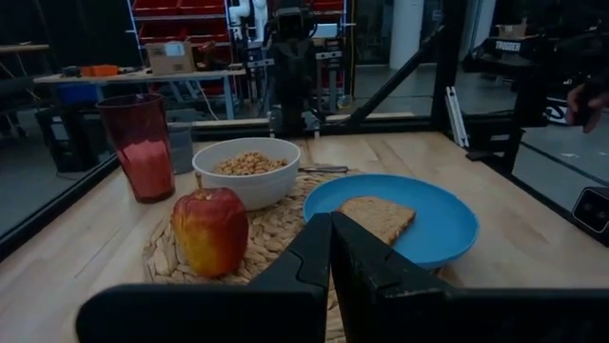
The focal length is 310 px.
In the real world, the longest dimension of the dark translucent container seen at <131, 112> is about 168 mm.
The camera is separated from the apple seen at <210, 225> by 284 mm.
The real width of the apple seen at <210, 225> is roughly 76 mm.
